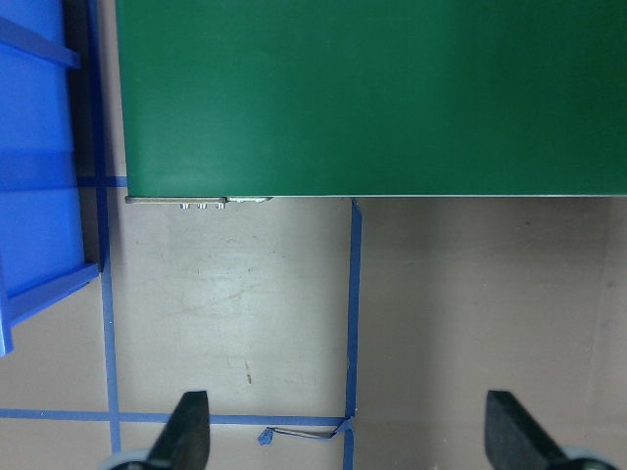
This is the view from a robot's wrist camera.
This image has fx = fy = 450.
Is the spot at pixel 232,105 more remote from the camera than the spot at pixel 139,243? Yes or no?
No

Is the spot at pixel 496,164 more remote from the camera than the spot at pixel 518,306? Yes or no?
No

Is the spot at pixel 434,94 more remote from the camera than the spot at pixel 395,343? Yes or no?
No

